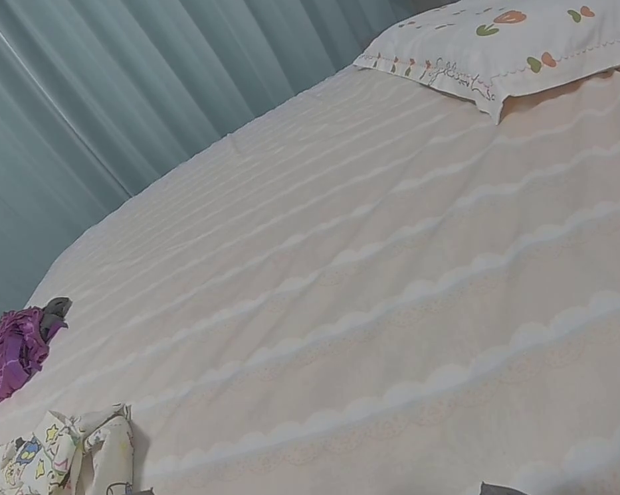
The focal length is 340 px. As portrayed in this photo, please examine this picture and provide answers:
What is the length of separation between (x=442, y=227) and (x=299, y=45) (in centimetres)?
138.8

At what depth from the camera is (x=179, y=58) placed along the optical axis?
1.367m

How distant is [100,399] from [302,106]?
89.0 cm

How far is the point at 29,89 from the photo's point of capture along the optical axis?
130.4 centimetres

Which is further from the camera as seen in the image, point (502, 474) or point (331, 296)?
point (331, 296)

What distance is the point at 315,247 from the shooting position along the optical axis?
1.193ft

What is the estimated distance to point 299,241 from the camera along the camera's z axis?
391 mm

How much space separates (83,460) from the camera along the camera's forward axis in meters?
0.229

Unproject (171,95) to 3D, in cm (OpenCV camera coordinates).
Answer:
(-59.8, -68.5, 144.2)

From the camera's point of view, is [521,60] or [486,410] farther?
[521,60]

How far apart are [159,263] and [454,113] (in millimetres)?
522

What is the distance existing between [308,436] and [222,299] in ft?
0.697

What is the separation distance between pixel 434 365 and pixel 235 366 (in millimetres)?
170

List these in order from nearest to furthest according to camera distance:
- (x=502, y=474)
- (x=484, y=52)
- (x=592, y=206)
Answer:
(x=502, y=474)
(x=592, y=206)
(x=484, y=52)

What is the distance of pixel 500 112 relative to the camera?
0.388 meters

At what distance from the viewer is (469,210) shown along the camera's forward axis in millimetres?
297

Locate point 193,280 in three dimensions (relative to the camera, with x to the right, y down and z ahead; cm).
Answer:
(-15.8, 4.1, 45.1)

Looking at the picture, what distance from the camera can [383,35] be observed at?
2.830 feet

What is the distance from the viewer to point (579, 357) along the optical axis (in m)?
0.157

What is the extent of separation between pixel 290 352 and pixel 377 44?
906 mm

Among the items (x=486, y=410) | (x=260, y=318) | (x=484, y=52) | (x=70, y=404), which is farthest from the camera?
(x=484, y=52)

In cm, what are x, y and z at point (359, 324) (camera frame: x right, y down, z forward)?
(3.8, 5.8, 25.6)

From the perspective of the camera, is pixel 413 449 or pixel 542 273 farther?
pixel 542 273
